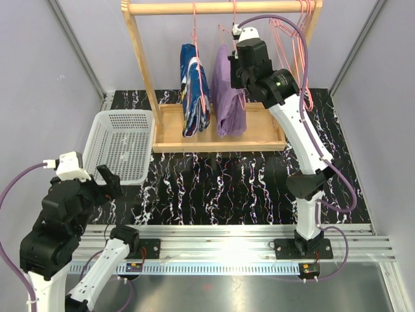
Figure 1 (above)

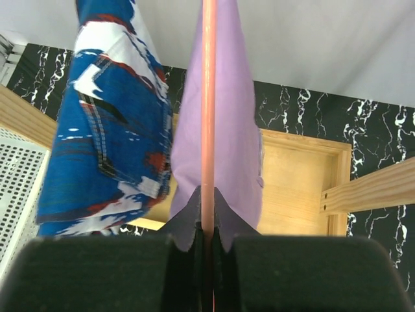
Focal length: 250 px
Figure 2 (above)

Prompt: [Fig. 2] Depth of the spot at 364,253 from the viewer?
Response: 3.2 centimeters

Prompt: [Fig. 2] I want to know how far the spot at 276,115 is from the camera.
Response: 58.2 centimeters

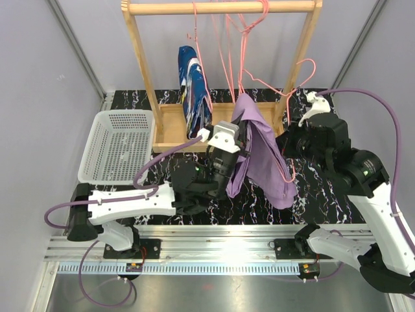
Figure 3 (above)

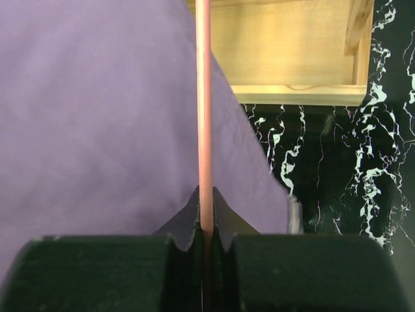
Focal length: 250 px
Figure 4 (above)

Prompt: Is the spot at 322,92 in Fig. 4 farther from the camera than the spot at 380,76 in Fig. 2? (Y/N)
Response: N

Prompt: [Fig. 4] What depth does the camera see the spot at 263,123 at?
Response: 50.4 centimeters

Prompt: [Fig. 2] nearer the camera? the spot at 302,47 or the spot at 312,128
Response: the spot at 302,47

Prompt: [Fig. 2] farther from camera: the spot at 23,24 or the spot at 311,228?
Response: the spot at 23,24

